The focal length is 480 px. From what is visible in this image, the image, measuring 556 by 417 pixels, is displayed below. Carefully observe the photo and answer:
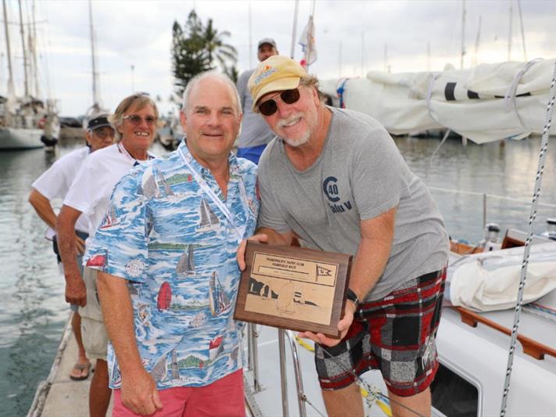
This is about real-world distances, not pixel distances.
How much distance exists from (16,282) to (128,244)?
1007 cm

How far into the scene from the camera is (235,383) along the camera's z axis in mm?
2192

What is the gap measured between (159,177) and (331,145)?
72cm

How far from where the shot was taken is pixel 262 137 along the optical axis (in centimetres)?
459

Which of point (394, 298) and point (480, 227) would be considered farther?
point (480, 227)

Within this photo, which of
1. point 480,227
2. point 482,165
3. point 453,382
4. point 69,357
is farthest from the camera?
point 482,165

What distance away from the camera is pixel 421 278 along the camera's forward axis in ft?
6.97

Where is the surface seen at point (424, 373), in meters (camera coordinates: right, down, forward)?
(0.67, 0.76, 2.19)

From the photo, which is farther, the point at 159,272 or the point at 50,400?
the point at 50,400

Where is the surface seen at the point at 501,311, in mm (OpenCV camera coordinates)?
(1503, 693, 3213)

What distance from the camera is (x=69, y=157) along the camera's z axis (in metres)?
3.95

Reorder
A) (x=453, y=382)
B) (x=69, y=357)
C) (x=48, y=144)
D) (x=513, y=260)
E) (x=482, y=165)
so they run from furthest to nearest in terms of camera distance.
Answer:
(x=48, y=144) > (x=482, y=165) > (x=69, y=357) > (x=513, y=260) > (x=453, y=382)

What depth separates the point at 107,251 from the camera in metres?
1.82

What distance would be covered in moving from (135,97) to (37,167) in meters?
34.4

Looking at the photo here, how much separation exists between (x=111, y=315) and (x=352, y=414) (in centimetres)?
132

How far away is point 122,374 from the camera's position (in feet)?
6.15

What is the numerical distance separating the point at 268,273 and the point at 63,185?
263 centimetres

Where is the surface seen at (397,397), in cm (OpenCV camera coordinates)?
(55, 87, 220)

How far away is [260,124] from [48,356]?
552 cm

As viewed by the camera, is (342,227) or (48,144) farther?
(48,144)

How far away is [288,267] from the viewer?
1953mm

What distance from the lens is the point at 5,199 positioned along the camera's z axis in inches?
804

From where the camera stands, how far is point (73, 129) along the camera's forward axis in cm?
6286
